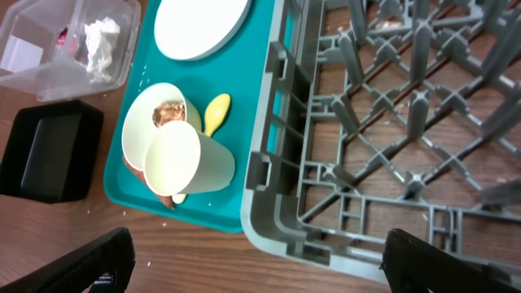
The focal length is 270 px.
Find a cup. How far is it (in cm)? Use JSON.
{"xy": [189, 163], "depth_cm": 25.7}
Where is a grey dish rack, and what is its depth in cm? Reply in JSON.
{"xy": [301, 244], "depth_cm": 19.0}
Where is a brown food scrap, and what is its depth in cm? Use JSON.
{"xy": [168, 112], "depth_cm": 37.4}
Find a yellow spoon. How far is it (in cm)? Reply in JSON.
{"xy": [217, 108], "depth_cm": 34.7}
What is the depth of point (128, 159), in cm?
35.2
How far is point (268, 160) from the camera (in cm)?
21.9
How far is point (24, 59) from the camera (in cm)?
60.1
